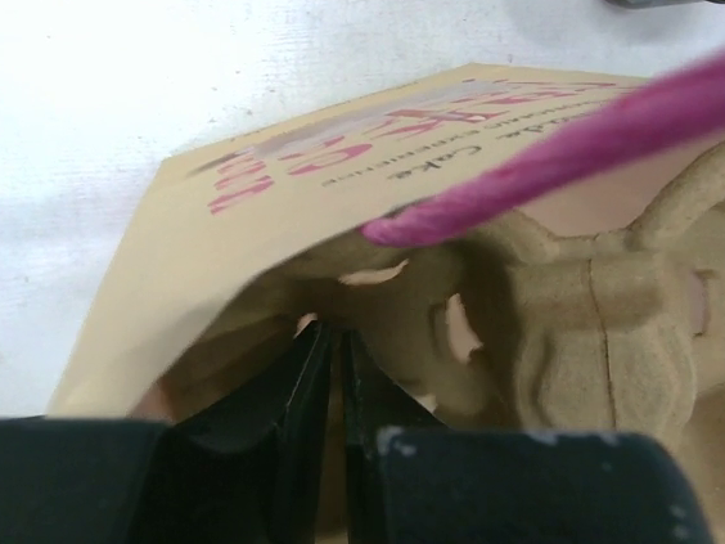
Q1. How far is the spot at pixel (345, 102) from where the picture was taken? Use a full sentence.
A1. Relative to the camera, the spot at pixel (345, 102) sits at a depth of 33.8 cm.

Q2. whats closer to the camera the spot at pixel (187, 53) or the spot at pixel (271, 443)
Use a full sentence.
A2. In the depth comparison of the spot at pixel (187, 53) and the spot at pixel (271, 443), the closer one is the spot at pixel (271, 443).

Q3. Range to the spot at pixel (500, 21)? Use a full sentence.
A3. The depth at the spot at pixel (500, 21) is 34.7 cm.

